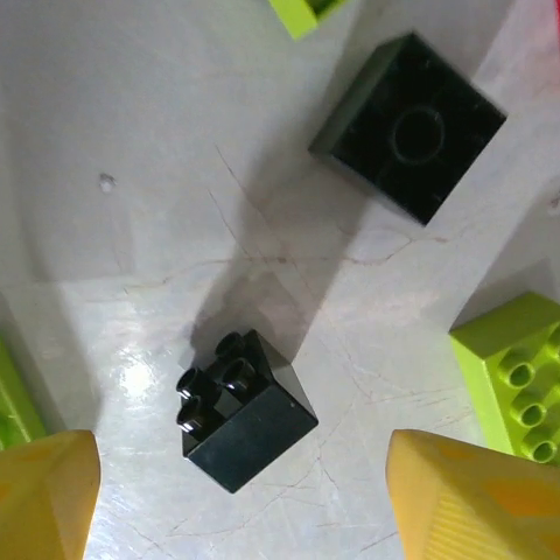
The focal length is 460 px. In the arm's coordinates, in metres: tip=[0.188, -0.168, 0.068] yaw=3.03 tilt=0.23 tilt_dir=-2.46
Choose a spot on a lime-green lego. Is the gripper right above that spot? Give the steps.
Lime-green lego: at (531, 379)
Where the gripper would land: (224, 390)
Offset right in the picture ≈ 0.090 m
Offset up in the picture ≈ -0.006 m (as if seen from straight overhead; perspective puts the point's pixel above the landing spot)
Picture right, in the arm's axes = (cos(yaw), sin(yaw)) = (cos(3.03), sin(3.03)) = (-0.994, 0.111)
Picture up, in the arm's axes = (-sin(yaw), cos(yaw)) = (-0.111, -0.994)
Move = offset right × picture right + offset up × picture up = 0.090 × (-0.994, 0.111) + (-0.006) × (-0.111, -0.994) = (-0.089, 0.016) m
New position = tip + move = (0.188, -0.168) + (-0.089, 0.016) = (0.099, -0.152) m
Length of the move = √((-0.089)² + 0.016²) = 0.090 m
Lined up (within 0.02 m)? 0.090 ≥ 0.02, so no
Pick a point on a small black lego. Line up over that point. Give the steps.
Small black lego: at (245, 408)
Where the gripper would land: (224, 390)
Offset right in the picture ≈ 0.004 m
Offset up in the picture ≈ -0.004 m
Picture right, in the arm's axes = (cos(yaw), sin(yaw)) = (cos(3.03), sin(3.03)) = (-0.994, 0.111)
Picture up, in the arm's axes = (-sin(yaw), cos(yaw)) = (-0.111, -0.994)
Move = offset right × picture right + offset up × picture up = 0.004 × (-0.994, 0.111) + (-0.004) × (-0.111, -0.994) = (-0.004, 0.004) m
New position = tip + move = (0.188, -0.168) + (-0.004, 0.004) = (0.184, -0.164) m
Length of the move = √((-0.004)² + 0.004²) = 0.006 m
Lined up before moving (within 0.02 m)? 0.006 < 0.02, so yes
